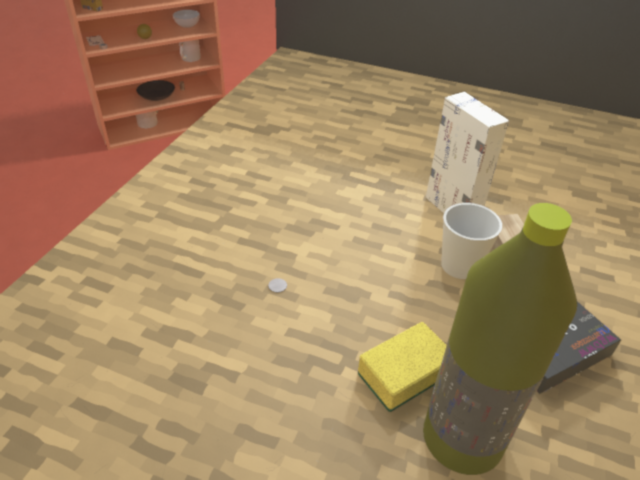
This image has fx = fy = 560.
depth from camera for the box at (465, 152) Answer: 80.5 cm
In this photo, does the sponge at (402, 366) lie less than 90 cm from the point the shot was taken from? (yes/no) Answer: Yes
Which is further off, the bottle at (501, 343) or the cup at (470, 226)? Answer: The cup
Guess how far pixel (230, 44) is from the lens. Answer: 317.5 cm
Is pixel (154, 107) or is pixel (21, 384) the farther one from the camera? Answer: Pixel (154, 107)
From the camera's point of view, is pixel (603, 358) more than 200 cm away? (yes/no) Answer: No
